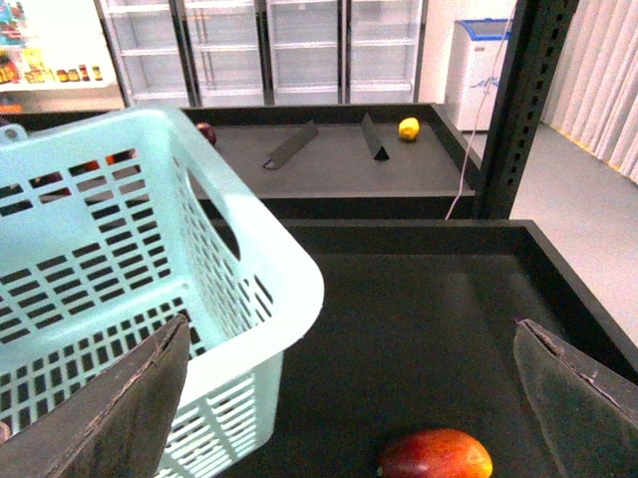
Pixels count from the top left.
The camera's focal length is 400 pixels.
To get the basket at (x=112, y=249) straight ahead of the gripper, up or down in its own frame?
down
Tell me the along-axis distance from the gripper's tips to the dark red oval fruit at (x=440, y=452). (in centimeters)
16.4 cm
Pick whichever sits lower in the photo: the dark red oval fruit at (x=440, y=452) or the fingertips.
the dark red oval fruit at (x=440, y=452)
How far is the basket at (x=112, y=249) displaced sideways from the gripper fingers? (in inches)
left by 8.5 in
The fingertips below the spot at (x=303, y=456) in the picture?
no
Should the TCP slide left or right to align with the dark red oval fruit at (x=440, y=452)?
right
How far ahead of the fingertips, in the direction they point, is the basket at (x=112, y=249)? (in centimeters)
26.0 cm
